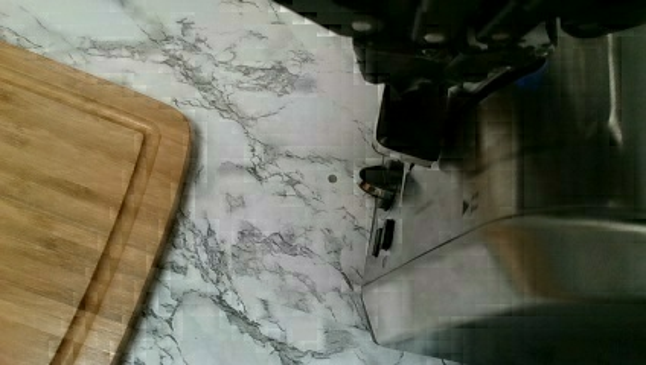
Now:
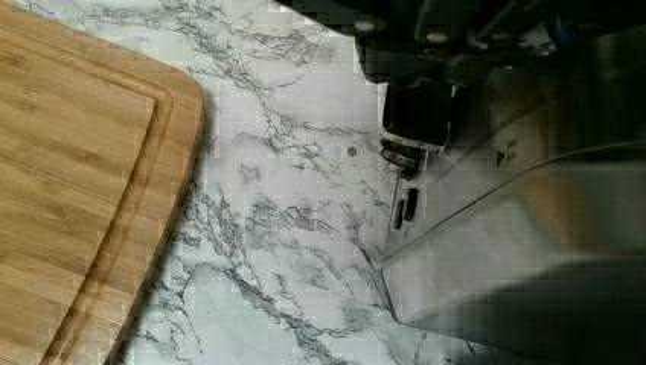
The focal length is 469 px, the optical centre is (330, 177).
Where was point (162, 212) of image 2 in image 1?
[151, 243]
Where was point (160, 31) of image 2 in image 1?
[146, 63]
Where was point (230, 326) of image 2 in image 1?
[218, 350]
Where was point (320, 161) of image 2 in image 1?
[302, 189]
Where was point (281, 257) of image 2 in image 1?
[265, 283]
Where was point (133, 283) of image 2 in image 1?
[124, 313]
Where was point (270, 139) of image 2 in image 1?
[254, 167]
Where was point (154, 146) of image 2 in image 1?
[143, 179]
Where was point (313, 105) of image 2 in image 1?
[294, 134]
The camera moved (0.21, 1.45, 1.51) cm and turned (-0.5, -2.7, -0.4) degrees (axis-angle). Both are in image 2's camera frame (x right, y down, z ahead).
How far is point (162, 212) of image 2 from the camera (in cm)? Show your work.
Match in image 1: (151, 243)
Lens distortion: small
Corrected for the turn = (151, 243) rotated by (0.5, 2.7, 0.4) degrees = (176, 237)
Shift in y = 237 - 212 = 25 px
Pixels from centre = 237 - 177 = 60 px
Depth = (focal length × move down - pixels from centre × move ahead) / shift = (469 × 1.45 - 60 × 1.51) / 25 = (680.05 - 90.6) / 25 = 589.45 / 25 = 23.6 cm
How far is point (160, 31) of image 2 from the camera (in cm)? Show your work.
Match in image 1: (146, 63)
Lens distortion: small
Corrected for the turn = (146, 63) rotated by (0.5, 2.7, 0.4) degrees = (171, 59)
Shift in y = 59 - 31 = 28 px
Pixels from centre = 59 - 177 = -118 px
Depth = (focal length × move down - pixels from centre × move ahead) / shift = (469 × 1.45 - (-118) × 1.51) / 28 = (680.05 - (-178.18)) / 28 = 858.23 / 28 = 30.7 cm
